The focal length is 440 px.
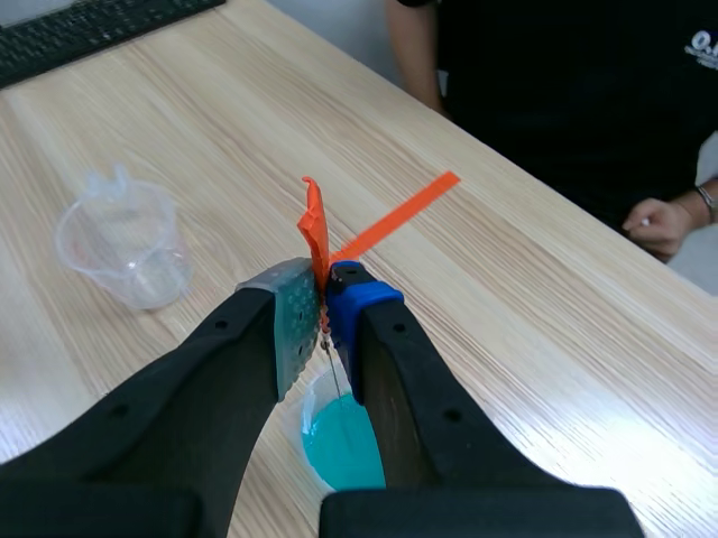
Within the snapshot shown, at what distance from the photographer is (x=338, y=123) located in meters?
0.546

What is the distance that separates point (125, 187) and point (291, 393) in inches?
9.13

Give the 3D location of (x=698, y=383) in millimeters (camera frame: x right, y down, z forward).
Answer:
(288, 102, 375)

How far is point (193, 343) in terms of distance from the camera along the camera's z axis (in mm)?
81

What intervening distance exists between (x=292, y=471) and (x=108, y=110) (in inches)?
19.76

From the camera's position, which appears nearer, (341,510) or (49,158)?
(341,510)

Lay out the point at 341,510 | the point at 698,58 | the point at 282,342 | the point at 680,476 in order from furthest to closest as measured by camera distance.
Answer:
the point at 698,58, the point at 680,476, the point at 282,342, the point at 341,510

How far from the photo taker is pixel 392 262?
440 mm

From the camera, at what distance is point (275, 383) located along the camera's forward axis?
0.106 m

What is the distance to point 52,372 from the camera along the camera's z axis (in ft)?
1.241

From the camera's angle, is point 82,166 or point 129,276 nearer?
point 129,276

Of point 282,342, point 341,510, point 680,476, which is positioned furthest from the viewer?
point 680,476

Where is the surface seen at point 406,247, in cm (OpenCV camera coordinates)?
(4.1, -2.0, 44.9)

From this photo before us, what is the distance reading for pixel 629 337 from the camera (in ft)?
1.303

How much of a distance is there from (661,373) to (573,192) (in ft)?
1.031

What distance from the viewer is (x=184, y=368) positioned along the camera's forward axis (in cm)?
7.3

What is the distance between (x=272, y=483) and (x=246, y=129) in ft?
1.321

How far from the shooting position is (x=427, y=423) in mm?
64

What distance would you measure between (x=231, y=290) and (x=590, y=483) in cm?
34.6

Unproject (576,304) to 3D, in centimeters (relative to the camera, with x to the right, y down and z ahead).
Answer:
(20.0, 3.6, 41.5)

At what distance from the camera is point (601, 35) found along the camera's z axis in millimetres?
480

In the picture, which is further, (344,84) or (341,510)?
(344,84)

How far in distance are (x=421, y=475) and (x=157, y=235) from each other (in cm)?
43.6
